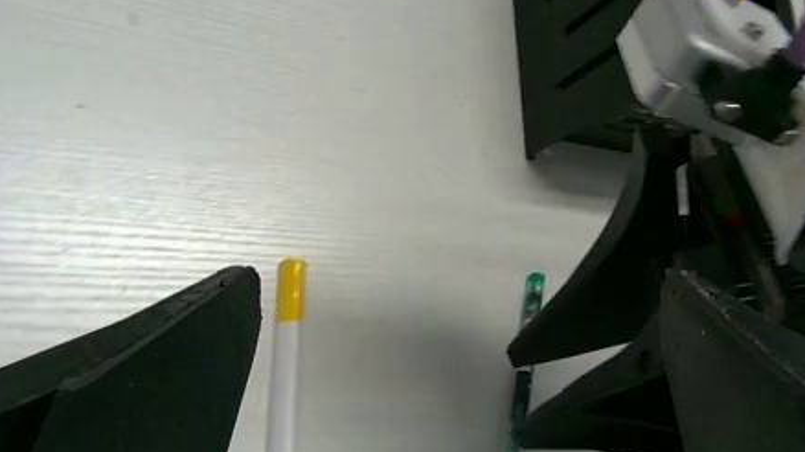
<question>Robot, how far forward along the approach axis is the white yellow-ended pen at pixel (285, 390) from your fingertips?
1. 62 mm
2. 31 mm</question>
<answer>1</answer>
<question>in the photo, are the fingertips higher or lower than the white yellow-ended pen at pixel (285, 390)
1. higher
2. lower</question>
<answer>1</answer>
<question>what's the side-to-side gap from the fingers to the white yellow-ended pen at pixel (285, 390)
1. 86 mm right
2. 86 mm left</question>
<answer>2</answer>
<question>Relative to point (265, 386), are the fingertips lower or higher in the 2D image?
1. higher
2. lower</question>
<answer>1</answer>
